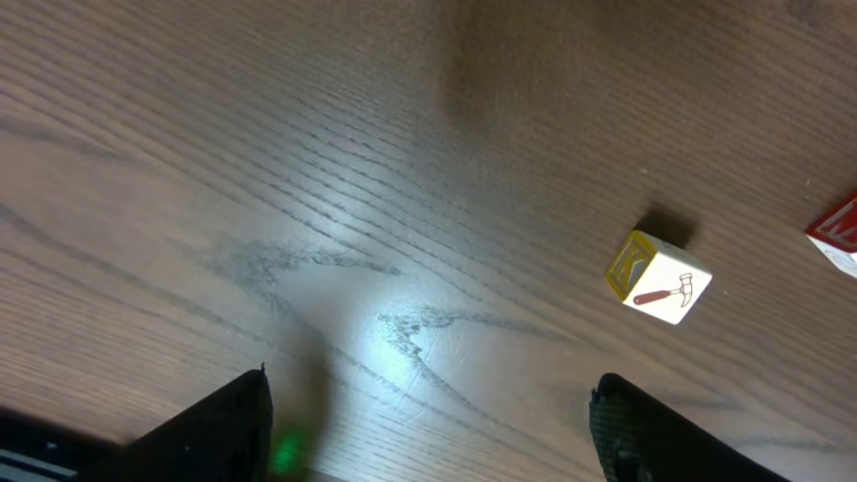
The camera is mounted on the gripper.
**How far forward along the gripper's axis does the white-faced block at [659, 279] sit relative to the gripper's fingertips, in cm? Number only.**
10

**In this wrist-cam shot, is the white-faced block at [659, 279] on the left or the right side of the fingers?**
right

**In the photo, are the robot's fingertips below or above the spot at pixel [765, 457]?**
above

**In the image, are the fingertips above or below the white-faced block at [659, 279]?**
below

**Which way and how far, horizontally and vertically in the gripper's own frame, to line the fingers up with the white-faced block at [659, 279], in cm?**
10 right and 3 down

